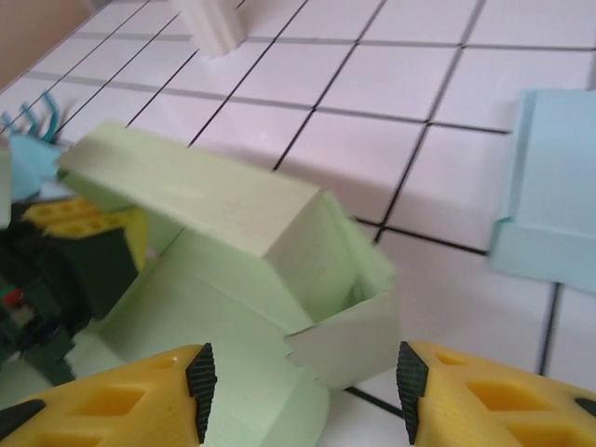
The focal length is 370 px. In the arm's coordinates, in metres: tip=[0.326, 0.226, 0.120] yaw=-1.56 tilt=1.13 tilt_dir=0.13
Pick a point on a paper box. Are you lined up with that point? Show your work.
Paper box: at (545, 233)
Going straight down, the gripper lands at: (362, 431)
Error right in the picture ~ 0.099 m
Error up in the picture ~ 0.071 m
Picture right, in the arm's axes = (cos(yaw), sin(yaw)) = (cos(-1.56), sin(-1.56)) = (0.011, -1.000)
Picture up, in the arm's axes = (-sin(yaw), cos(yaw)) = (1.000, 0.011)
Move = error right * picture right + error up * picture up = 0.099 * (0.011, -1.000) + 0.071 * (1.000, 0.011) = (0.072, -0.098) m
New position = tip + move = (0.326, 0.226) + (0.072, -0.098) = (0.398, 0.128) m
Length of the move = sqrt(0.072**2 + (-0.098)**2) = 0.122 m
Lined up (within 0.02 m)? 0.122 >= 0.02, so no
